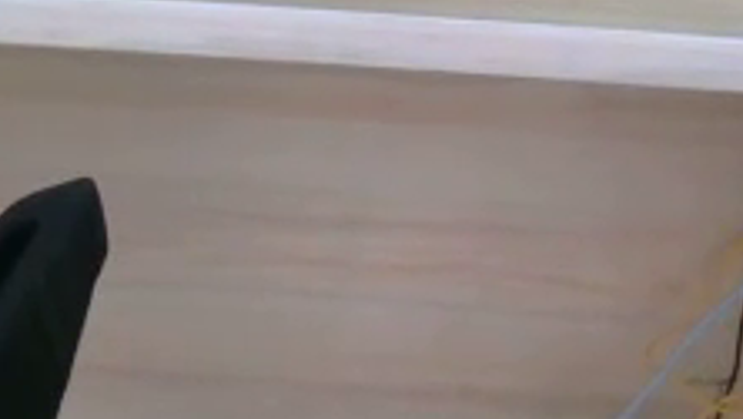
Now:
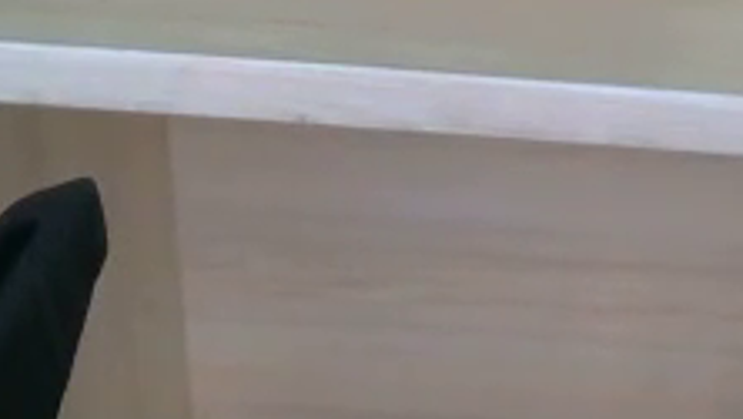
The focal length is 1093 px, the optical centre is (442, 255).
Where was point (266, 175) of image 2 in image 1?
[28, 131]
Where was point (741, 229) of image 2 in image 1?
[492, 187]
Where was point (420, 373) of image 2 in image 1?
[208, 328]
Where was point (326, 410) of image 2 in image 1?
[125, 364]
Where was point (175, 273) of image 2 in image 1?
out of view
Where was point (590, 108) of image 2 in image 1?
out of view
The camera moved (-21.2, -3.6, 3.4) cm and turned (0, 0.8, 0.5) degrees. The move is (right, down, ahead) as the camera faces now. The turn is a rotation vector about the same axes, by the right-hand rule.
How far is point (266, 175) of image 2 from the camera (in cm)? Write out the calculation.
Match in image 1: (28, 131)
Lens distortion: small
With the camera's turn undone = (28, 131) rotated by (0, -0.8, -0.5) degrees = (9, 134)
Parallax in x = 9 − 266 = -257 px
Pixels from centre = 9 − 442 = -433 px
Depth = (focal length × move right − pixels from centre × move ahead) / parallax = (1093 × (-21.2) − (-433) × 3.4) / (-257) = (-23171.6 − (-1472.2)) / (-257) = -21699.4 / (-257) = 84.4 cm
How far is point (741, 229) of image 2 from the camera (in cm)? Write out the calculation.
Match in image 1: (492, 187)
Lens distortion: small
With the camera's turn undone = (492, 187) rotated by (0, -0.8, -0.5) degrees = (476, 187)
Parallax in x = 476 − 741 = -265 px
Pixels from centre = 476 − 442 = 34 px
Depth = (focal length × move right − pixels from centre × move ahead) / parallax = (1093 × (-21.2) − 34 × 3.4) / (-265) = (-23171.6 − 115.6) / (-265) = -23287.2 / (-265) = 87.9 cm
